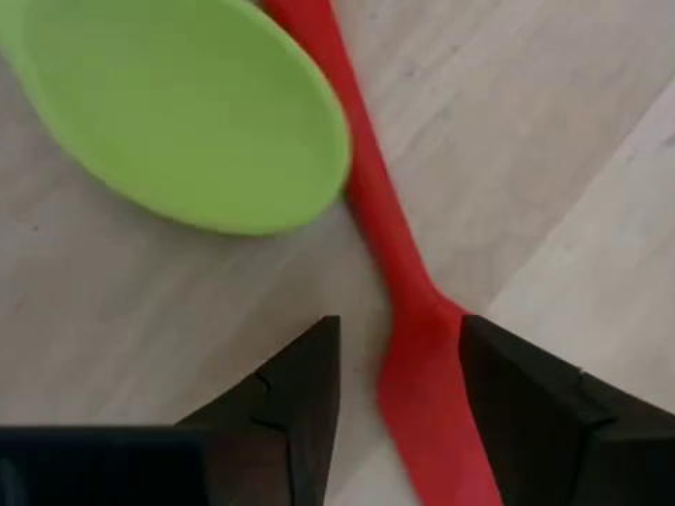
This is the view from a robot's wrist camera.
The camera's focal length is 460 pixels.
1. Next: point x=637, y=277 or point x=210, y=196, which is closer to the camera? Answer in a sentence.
The nearer to the camera, of point x=637, y=277 and point x=210, y=196, is point x=210, y=196.
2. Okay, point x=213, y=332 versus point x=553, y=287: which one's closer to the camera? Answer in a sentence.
Of point x=213, y=332 and point x=553, y=287, the camera is closer to point x=213, y=332.
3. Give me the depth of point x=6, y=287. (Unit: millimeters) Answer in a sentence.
From the lens, point x=6, y=287 is about 99 millimetres away.
